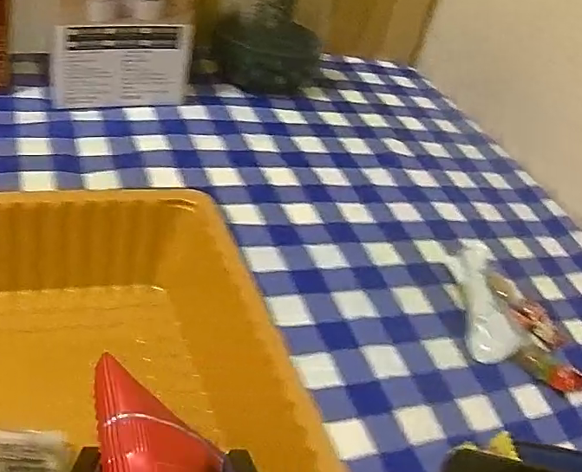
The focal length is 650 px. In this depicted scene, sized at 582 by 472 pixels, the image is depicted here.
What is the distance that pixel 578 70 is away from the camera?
67.4cm

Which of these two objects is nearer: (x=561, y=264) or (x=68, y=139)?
(x=68, y=139)

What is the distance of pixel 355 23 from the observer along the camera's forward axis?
848mm

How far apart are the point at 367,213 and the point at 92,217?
26.7 centimetres

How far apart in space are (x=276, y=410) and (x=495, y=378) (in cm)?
21.0

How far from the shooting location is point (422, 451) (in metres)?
0.39

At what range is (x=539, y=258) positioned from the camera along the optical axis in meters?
0.61

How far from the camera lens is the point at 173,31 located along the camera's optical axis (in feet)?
1.96

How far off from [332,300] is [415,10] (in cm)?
55.2

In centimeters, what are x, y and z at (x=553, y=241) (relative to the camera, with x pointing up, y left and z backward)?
(0.0, -28.0, -64.7)

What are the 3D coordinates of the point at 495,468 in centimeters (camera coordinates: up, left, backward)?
(-6.8, -6.4, -18.1)

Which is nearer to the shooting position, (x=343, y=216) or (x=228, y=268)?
(x=228, y=268)

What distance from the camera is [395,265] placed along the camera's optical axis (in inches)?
21.17

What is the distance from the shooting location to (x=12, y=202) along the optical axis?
381mm

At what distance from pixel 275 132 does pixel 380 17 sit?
1.028 ft

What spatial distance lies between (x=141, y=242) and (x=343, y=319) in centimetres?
15.6

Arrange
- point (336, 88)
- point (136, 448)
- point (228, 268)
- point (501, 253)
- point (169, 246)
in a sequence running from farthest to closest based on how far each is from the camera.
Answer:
point (336, 88) > point (501, 253) > point (169, 246) > point (228, 268) > point (136, 448)

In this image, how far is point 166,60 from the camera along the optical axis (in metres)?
0.61

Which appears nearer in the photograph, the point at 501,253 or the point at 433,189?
the point at 501,253

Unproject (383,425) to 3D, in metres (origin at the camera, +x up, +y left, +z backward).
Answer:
(-0.120, -0.062, -0.402)

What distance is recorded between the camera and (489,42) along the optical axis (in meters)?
0.79

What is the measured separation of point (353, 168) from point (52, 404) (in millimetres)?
393

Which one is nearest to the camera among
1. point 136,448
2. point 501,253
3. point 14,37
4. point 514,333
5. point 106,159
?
point 136,448
